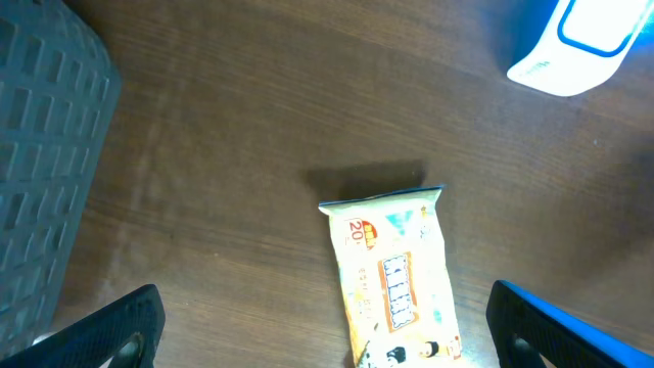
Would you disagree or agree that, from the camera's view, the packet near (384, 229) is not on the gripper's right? disagree
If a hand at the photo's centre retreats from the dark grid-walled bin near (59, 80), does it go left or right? right
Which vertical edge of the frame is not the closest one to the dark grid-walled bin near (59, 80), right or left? right
